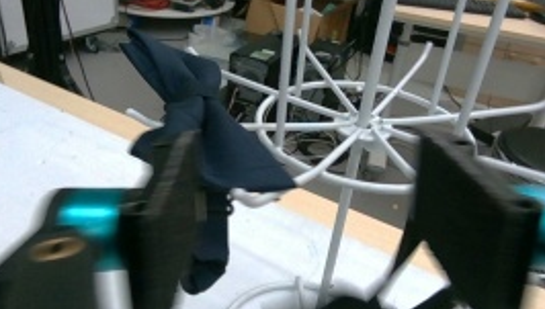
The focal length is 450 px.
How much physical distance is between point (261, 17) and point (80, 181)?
233.8 cm

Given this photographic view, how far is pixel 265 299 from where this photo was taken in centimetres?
36.7

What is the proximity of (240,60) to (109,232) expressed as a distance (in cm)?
161.7

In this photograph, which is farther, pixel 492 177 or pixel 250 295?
pixel 250 295

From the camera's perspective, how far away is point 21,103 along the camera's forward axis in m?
0.59

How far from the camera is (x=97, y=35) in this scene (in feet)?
8.51

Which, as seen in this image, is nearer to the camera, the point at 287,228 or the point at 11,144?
the point at 287,228

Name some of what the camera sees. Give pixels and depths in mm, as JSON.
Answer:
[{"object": "cloth", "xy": [224, 148], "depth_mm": 159}]

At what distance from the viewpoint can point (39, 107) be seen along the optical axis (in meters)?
0.59

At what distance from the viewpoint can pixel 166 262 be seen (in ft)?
0.25

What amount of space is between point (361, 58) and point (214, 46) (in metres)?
0.93

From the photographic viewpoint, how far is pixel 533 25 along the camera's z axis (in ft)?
4.38

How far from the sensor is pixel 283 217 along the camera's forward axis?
455 mm

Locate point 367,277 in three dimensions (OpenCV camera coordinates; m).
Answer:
(0.084, 0.109, 0.400)

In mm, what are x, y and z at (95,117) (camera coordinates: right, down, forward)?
(-246, -51, 608)

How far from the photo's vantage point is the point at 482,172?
8.1 centimetres

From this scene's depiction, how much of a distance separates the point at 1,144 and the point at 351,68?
2.35 metres

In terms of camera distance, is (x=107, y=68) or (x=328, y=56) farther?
(x=107, y=68)
